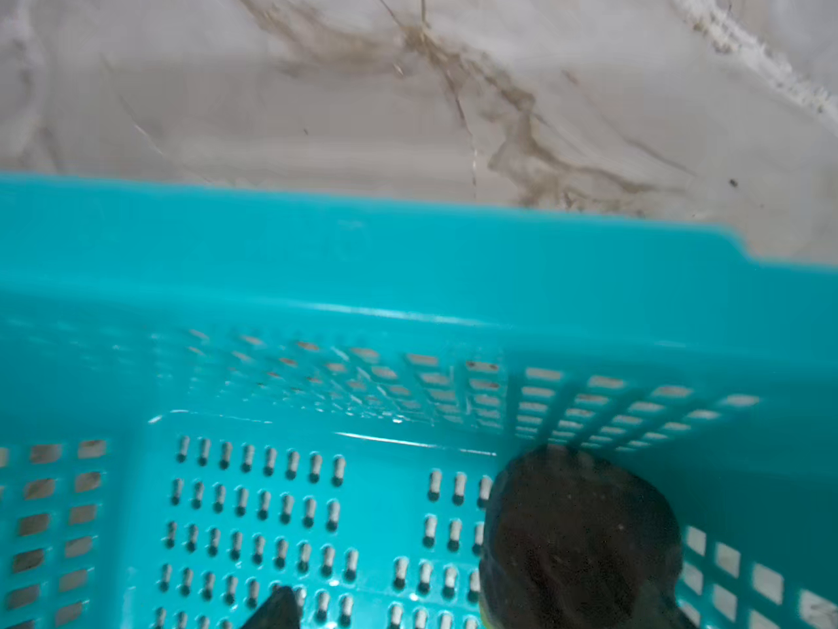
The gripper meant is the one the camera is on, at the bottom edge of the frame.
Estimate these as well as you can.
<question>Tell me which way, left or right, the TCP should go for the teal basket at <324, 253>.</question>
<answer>left</answer>
